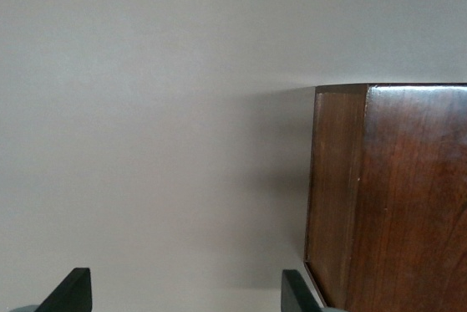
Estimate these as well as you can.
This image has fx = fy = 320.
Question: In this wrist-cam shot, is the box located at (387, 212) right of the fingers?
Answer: yes

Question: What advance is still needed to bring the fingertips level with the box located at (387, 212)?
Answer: about 235 mm

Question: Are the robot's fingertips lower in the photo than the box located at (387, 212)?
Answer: yes

